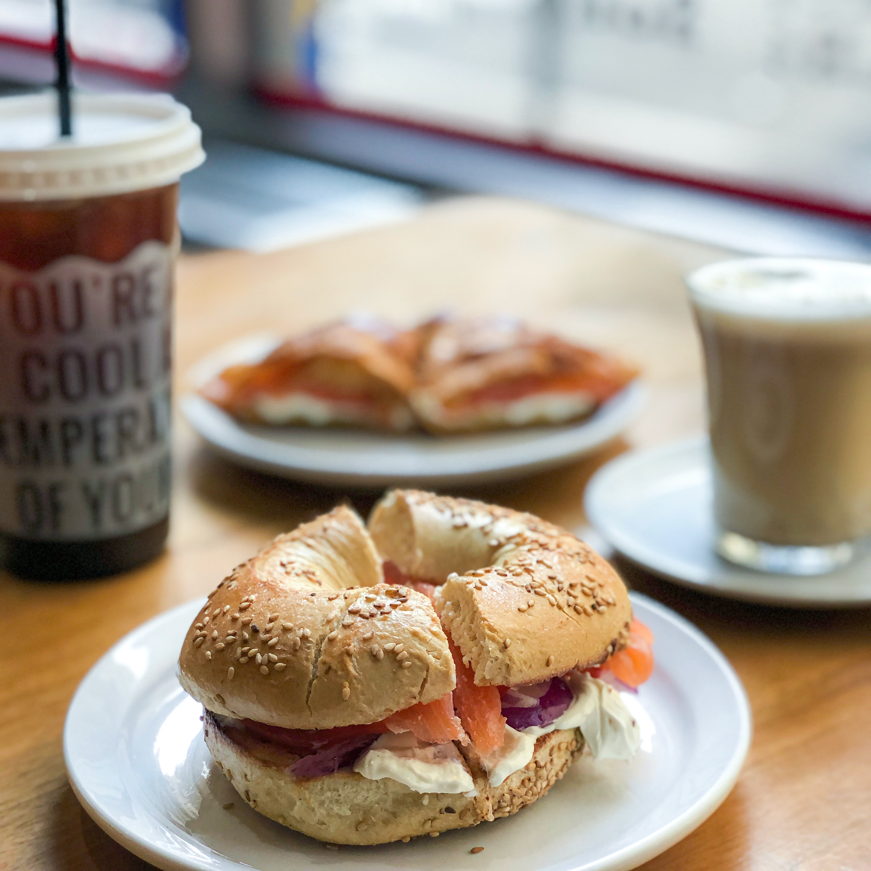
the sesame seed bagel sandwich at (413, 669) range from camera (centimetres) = 41.2
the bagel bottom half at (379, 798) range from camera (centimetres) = 41.4
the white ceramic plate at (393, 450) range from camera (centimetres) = 67.3
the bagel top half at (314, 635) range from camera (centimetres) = 42.3
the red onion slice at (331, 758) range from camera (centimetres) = 41.8
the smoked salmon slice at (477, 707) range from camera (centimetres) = 42.5
